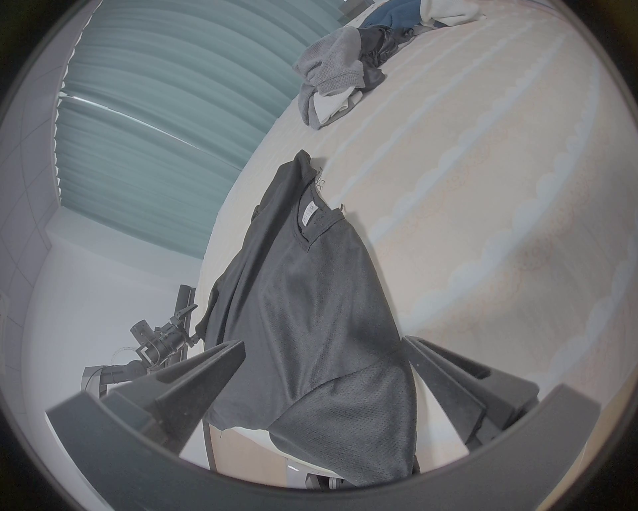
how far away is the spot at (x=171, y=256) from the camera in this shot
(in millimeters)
~2017mm
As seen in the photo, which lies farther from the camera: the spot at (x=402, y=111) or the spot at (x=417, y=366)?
The spot at (x=402, y=111)
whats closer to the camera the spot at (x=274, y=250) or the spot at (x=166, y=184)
The spot at (x=274, y=250)
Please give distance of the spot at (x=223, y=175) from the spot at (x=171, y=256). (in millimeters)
~1531mm
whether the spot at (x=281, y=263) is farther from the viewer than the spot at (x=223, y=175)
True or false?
False
